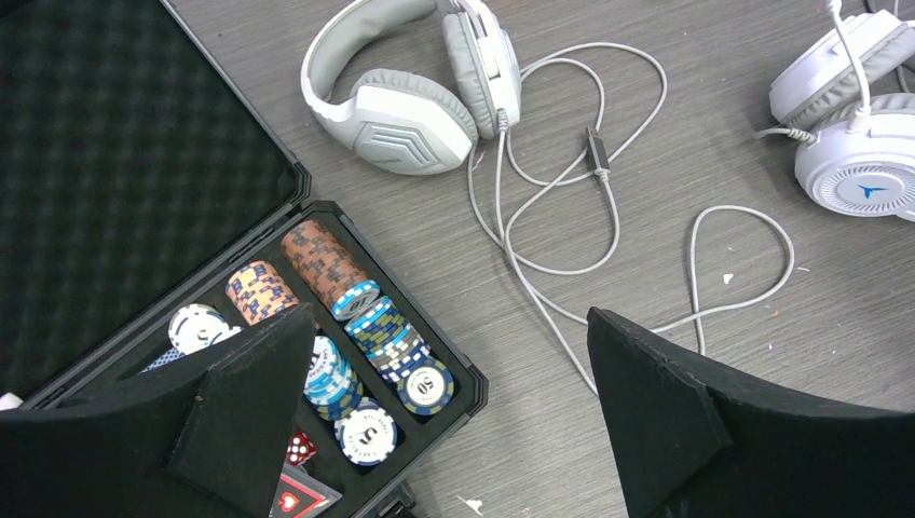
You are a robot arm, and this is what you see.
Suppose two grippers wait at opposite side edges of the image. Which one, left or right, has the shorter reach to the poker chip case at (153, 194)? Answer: left
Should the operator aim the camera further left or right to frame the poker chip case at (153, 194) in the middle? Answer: left
